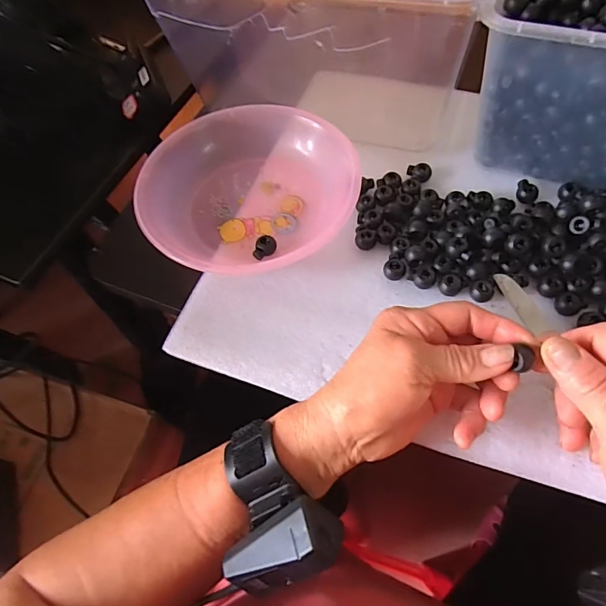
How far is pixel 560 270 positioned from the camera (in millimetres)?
342

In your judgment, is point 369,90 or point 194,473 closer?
point 194,473

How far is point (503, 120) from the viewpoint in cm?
36.4

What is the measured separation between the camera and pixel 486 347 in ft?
0.865

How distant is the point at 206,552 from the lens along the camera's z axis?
0.268 metres

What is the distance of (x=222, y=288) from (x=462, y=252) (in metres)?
0.196

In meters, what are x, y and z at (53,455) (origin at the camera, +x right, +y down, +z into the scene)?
(-0.321, 0.196, 0.564)

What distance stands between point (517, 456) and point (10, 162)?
527 millimetres

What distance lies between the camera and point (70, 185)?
486mm

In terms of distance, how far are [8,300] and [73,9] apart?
88.7 centimetres

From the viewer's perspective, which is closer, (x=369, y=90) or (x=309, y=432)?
(x=309, y=432)

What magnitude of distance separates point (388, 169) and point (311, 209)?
3.33 inches

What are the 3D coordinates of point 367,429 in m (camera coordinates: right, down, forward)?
(0.038, 0.073, 0.255)

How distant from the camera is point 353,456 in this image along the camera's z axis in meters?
0.268

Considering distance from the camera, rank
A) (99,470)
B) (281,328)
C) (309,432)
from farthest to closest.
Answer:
(99,470) → (281,328) → (309,432)

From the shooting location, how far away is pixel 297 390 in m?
0.328

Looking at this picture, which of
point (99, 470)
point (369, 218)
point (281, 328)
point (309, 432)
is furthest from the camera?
point (99, 470)

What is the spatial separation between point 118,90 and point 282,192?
221mm

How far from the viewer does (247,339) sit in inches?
13.58

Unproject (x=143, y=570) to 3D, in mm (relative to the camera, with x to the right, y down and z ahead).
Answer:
(-96, 160, 264)

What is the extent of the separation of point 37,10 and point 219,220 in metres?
0.439

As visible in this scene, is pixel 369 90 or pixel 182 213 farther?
pixel 369 90

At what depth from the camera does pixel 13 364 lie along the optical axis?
23.61 inches
